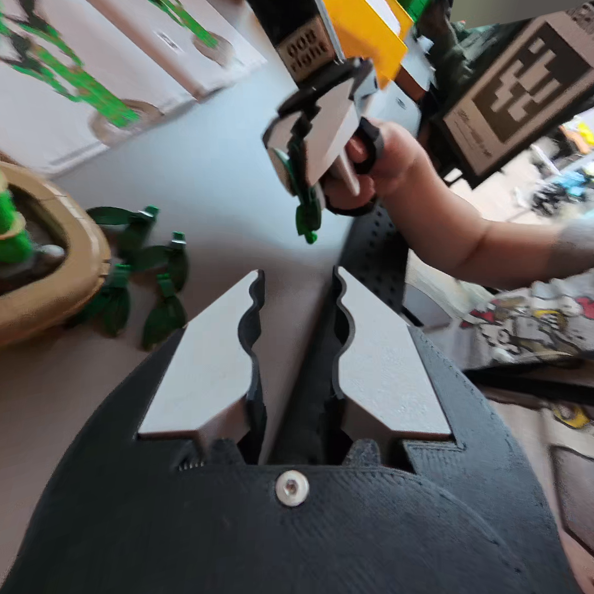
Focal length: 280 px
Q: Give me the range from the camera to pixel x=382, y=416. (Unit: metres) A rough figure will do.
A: about 0.07 metres
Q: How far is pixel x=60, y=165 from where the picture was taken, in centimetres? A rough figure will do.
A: about 21 centimetres
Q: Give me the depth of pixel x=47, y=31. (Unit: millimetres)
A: about 246 millimetres
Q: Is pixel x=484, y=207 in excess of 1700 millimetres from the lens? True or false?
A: true
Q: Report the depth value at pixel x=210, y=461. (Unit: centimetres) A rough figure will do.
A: about 6 centimetres
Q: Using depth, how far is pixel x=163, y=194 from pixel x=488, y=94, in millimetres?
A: about 735 millimetres
